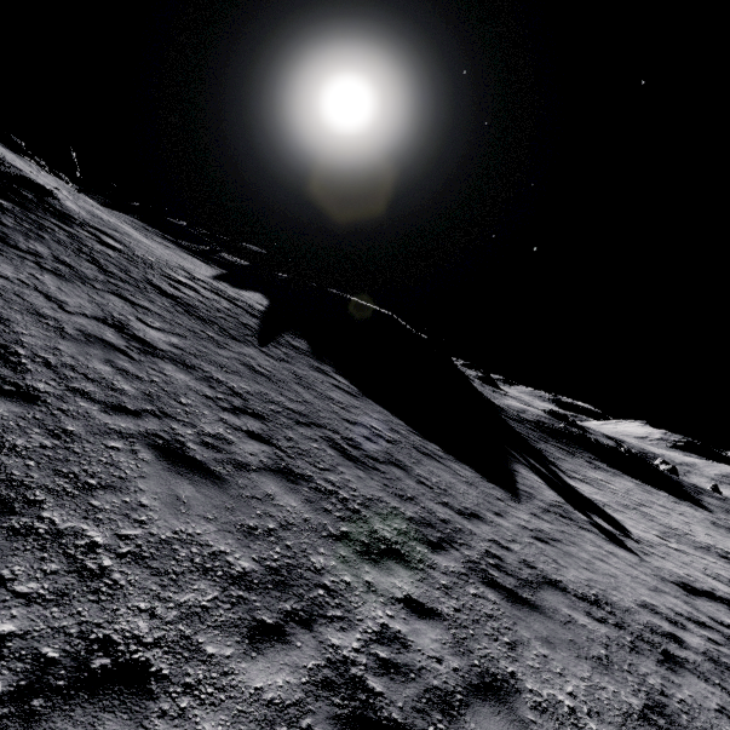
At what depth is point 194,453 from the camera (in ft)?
19.9

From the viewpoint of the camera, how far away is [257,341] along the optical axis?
48.9ft

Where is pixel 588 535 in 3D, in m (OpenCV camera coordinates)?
(7.26, 5.54, 12.61)

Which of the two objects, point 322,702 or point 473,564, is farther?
point 473,564

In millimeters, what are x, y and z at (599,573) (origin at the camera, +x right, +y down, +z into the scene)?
(5920, 5256, 9811)

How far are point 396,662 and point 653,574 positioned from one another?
11541mm

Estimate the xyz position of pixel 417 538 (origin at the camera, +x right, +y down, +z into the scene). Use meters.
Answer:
(0.95, 3.17, 7.12)

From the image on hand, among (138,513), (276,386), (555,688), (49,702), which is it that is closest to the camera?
(49,702)

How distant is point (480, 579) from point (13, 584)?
6375 millimetres

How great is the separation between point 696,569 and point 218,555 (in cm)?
1836

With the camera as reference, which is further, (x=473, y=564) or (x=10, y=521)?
(x=473, y=564)

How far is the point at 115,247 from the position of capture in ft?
58.3

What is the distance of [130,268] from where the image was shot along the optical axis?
605 inches

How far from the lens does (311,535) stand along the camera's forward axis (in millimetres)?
5640

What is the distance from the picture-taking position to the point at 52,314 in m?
8.08

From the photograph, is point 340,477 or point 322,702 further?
point 340,477

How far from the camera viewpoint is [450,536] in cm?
786

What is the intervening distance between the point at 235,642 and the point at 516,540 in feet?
25.2

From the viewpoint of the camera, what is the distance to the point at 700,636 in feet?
29.1

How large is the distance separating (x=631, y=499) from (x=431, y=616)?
25.9 metres

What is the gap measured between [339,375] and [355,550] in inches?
444

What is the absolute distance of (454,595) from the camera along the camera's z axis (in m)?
5.99

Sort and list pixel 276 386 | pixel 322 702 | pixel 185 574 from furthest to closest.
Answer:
pixel 276 386 → pixel 185 574 → pixel 322 702
